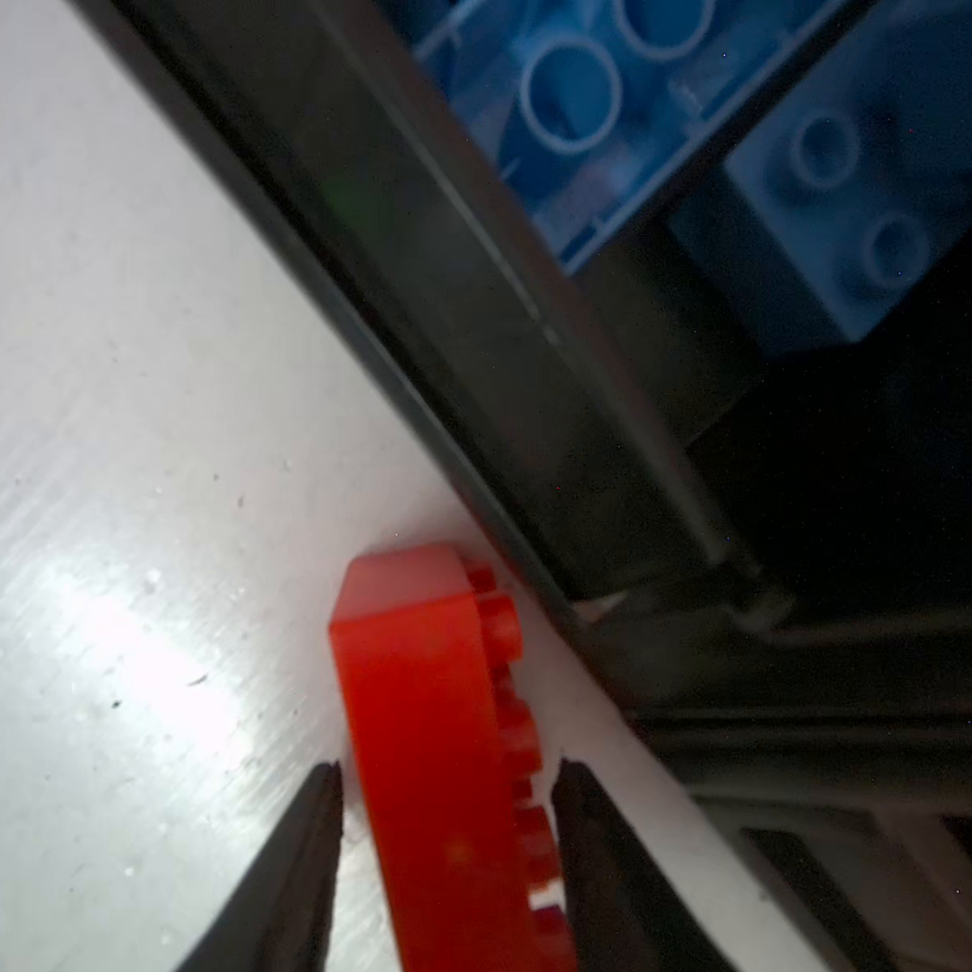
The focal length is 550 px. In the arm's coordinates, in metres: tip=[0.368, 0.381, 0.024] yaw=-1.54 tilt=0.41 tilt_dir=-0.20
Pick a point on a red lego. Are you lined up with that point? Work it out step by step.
Red lego: pixel (434, 758)
Going straight down, the gripper lands at: (454, 797)
Error right in the image: about -0.005 m
Error up in the image: about 0.018 m
Image right, in the arm's axes = (cos(yaw), sin(yaw)) = (cos(-1.54), sin(-1.54)) = (0.031, -1.000)
Image up, in the arm's axes = (-sin(yaw), cos(yaw)) = (1.000, 0.031)
Move = error right * image right + error up * image up = -0.005 * (0.031, -1.000) + 0.018 * (1.000, 0.031) = (0.018, 0.006) m
Target = tip + move = (0.368, 0.381) + (0.018, 0.006) = (0.386, 0.387) m
Distance to move = sqrt(0.018^2 + 0.006^2) = 0.019 m
Lined up (within 0.02 m)? 0.019 < 0.02, so yes
